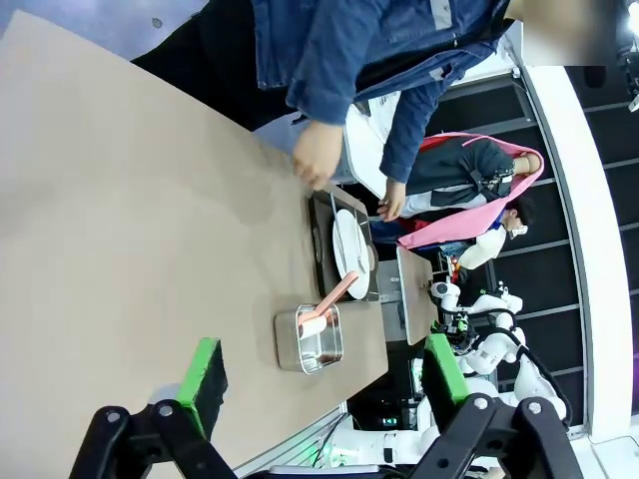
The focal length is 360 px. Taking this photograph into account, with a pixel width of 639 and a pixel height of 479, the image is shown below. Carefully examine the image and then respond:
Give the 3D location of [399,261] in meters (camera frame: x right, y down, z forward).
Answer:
(0.480, 0.101, 2.115)

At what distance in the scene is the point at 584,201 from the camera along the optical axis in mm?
3640

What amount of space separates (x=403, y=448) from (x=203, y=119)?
0.984m

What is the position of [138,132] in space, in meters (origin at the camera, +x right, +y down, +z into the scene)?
(-0.245, -0.153, 0.435)

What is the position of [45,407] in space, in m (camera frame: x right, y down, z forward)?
(-0.266, 0.158, 0.255)

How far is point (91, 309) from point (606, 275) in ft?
15.969

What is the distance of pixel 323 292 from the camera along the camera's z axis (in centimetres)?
83.0

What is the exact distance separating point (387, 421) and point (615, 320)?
10.417 feet

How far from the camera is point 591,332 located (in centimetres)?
343.4

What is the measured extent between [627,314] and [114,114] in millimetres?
5025

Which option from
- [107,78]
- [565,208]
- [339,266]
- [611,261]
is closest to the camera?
[107,78]

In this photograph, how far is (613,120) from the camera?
3488mm

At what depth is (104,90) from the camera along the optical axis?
0.385 metres

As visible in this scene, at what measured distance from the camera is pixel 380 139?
5.799ft

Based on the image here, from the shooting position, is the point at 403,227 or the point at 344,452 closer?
the point at 344,452

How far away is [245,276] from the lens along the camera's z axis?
0.596m

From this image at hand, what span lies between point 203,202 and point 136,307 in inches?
8.13

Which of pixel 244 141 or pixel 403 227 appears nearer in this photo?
pixel 244 141

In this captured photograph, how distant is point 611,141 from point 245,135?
500.9 centimetres

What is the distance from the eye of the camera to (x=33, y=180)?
0.290m

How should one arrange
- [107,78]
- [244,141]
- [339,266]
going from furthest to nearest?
[339,266]
[244,141]
[107,78]

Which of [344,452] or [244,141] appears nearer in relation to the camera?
[244,141]

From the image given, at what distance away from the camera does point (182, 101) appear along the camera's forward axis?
20.54 inches
